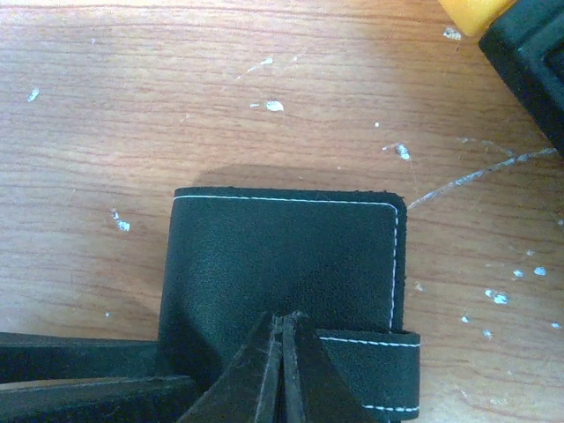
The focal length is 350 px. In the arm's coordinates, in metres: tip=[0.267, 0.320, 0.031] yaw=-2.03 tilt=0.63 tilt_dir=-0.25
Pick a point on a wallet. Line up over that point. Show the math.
Wallet: at (253, 251)
Where the gripper would land: (297, 313)
Gap right in the image ≈ -0.011 m
Gap up in the image ≈ 0.020 m
Image right, in the arm's axes = (cos(yaw), sin(yaw)) = (cos(-2.03), sin(-2.03)) = (-0.443, -0.896)
Image up, in the arm's axes = (-sin(yaw), cos(yaw)) = (0.896, -0.443)
Move = gap right × image right + gap up × image up = -0.011 × (-0.443, -0.896) + 0.020 × (0.896, -0.443) = (0.023, 0.001) m
Target = tip + move = (0.267, 0.320) + (0.023, 0.001) = (0.290, 0.321) m
Distance to move = √(0.023² + 0.001²) = 0.023 m
Lined up before moving (within 0.02 m)? 0.023 ≥ 0.02, so no
